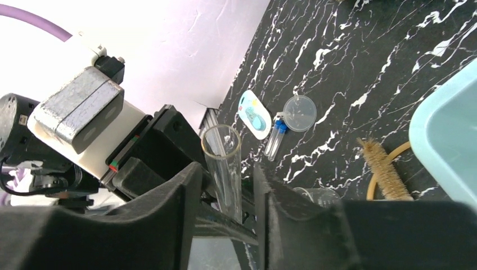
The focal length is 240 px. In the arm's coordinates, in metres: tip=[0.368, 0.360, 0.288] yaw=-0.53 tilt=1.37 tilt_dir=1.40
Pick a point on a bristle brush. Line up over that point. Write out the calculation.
Bristle brush: at (393, 188)
Where the gripper would land: (429, 184)
Offset right in the image: about -0.029 m
Offset up in the image: about -0.004 m
Image right, in the arm's axes = (cos(yaw), sin(yaw)) = (cos(-0.53), sin(-0.53)) = (0.863, -0.506)
Image up, in the arm's axes = (-sin(yaw), cos(yaw)) = (0.506, 0.863)
Move = offset right * image right + offset up * image up = -0.029 * (0.863, -0.506) + (-0.004) * (0.506, 0.863) = (-0.027, 0.011) m
Target = tip + move = (0.368, 0.360) + (-0.027, 0.011) = (0.341, 0.371) m
Distance to move = sqrt((-0.027)^2 + 0.011^2) = 0.029 m
Lined up already (within 0.02 m)? 0.029 >= 0.02, so no
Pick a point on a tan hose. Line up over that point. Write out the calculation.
Tan hose: at (393, 154)
Where the gripper would land: (429, 184)
Offset right in the image: about -0.030 m
Offset up in the image: about 0.040 m
Image right, in the arm's axes = (cos(yaw), sin(yaw)) = (cos(-0.53), sin(-0.53)) = (0.863, -0.506)
Image up, in the arm's axes = (-sin(yaw), cos(yaw)) = (0.506, 0.863)
Move = offset right * image right + offset up * image up = -0.030 * (0.863, -0.506) + 0.040 * (0.506, 0.863) = (-0.006, 0.050) m
Target = tip + move = (0.368, 0.360) + (-0.006, 0.050) = (0.362, 0.410) m
Distance to move = sqrt((-0.006)^2 + 0.050^2) = 0.050 m
Lined up already (within 0.02 m)? 0.050 >= 0.02, so no
